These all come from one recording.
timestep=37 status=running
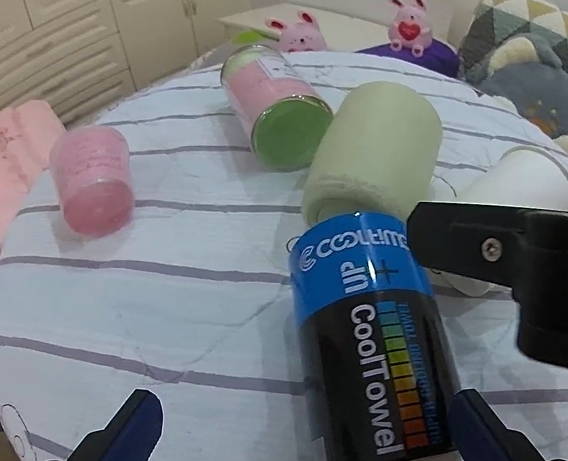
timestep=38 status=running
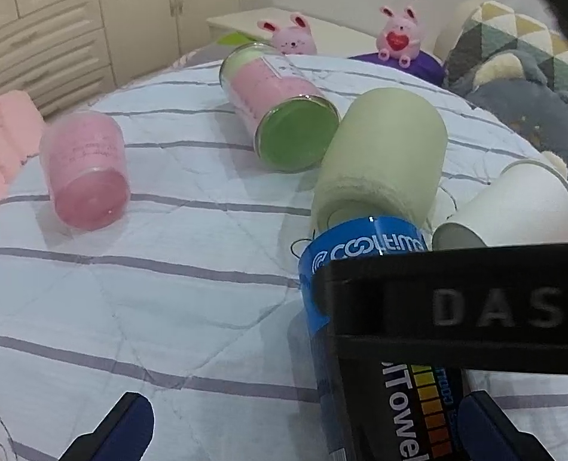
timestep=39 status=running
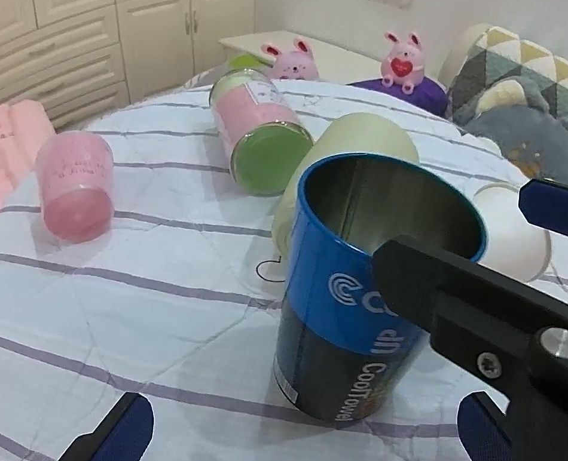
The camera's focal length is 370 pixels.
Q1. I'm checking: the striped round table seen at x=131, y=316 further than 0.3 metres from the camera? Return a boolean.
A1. False

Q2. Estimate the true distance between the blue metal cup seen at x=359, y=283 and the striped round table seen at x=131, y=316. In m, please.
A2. 0.155

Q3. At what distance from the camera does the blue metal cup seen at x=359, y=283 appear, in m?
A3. 0.100

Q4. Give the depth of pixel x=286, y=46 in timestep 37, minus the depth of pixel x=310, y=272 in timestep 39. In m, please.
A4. 0.540

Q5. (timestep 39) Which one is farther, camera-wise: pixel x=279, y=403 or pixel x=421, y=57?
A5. pixel x=421, y=57

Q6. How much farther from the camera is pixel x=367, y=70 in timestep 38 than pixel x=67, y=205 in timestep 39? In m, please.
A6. 0.207

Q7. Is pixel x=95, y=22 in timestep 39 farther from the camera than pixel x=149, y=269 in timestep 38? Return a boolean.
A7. True

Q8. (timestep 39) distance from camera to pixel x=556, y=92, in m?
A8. 0.698

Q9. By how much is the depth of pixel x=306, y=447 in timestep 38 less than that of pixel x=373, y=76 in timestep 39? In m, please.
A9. 1.093

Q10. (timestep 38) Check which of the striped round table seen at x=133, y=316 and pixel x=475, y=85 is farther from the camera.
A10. pixel x=475, y=85

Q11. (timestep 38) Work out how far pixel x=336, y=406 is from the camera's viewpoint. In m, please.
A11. 0.115

